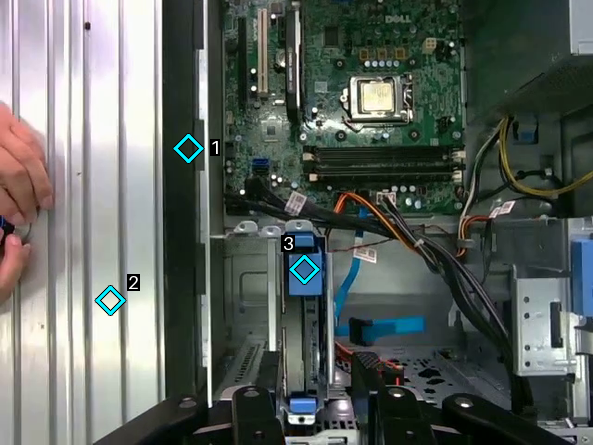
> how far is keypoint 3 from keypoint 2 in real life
10.6 in
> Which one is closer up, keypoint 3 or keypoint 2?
keypoint 3
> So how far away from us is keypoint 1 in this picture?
8.7 in
